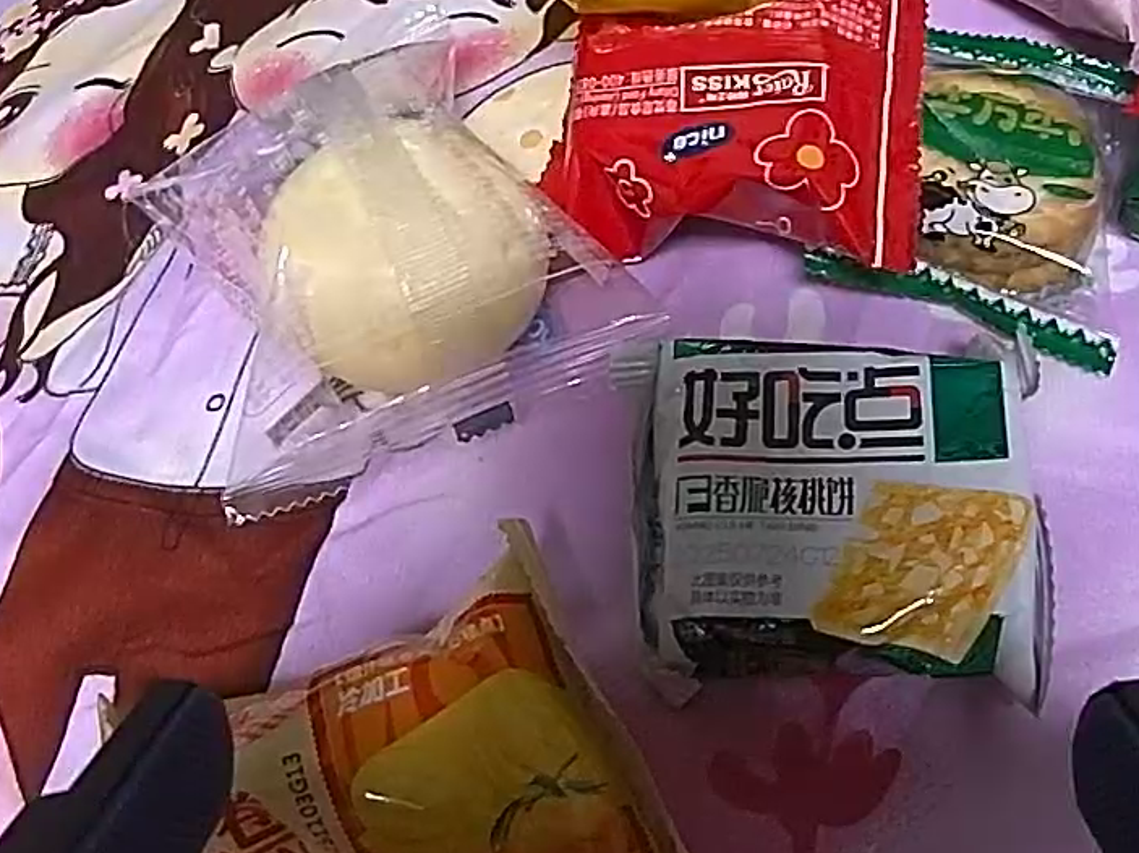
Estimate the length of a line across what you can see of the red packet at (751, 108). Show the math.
Actual size ~ 6.8 cm
Opposite edges: (570, 102), (917, 115)
Size in the image = sqrt((917 - 570)**2 + (115 - 102)**2) = 347 px
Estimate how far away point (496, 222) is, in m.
0.183
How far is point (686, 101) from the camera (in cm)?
18.5
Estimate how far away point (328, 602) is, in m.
0.183
